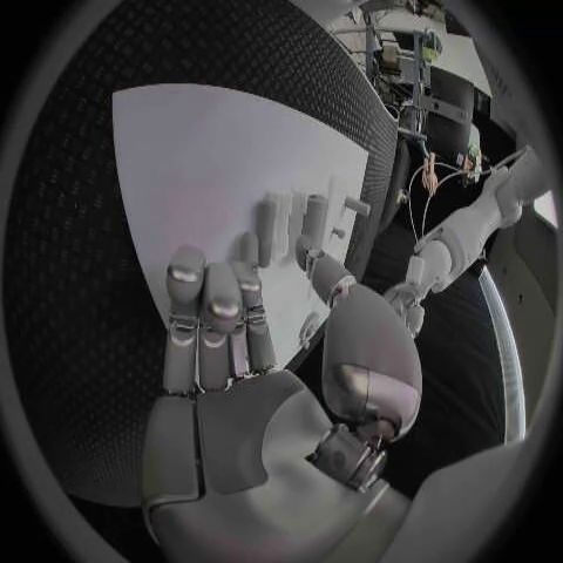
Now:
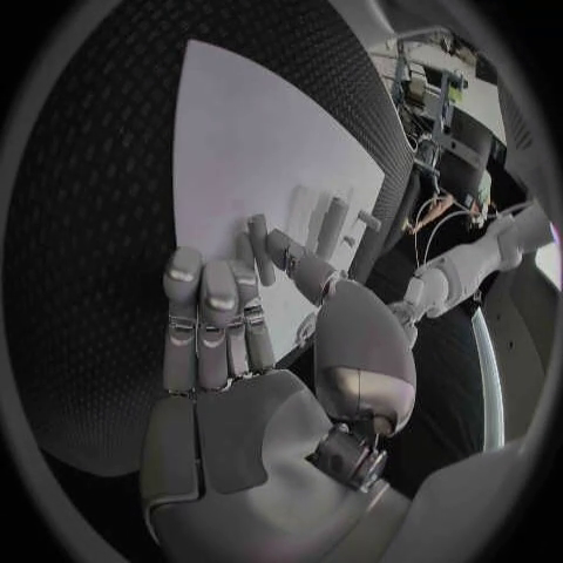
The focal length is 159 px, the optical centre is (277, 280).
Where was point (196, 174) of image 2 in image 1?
[155, 218]
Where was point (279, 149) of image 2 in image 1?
[239, 163]
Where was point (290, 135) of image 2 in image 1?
[249, 144]
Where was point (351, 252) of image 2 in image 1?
[342, 244]
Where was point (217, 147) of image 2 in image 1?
[170, 184]
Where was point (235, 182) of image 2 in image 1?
[196, 213]
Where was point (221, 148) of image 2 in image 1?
[174, 184]
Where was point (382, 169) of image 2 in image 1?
[365, 148]
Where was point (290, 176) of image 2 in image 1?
[258, 187]
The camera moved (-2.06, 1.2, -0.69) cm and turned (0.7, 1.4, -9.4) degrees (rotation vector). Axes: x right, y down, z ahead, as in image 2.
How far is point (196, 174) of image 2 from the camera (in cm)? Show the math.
In image 1: (155, 218)
Lens distortion: too large to triangulate
Depth ≈ 8.4 cm
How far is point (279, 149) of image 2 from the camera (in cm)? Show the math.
In image 1: (239, 163)
Lens distortion: too large to triangulate
Depth ≈ 11.2 cm
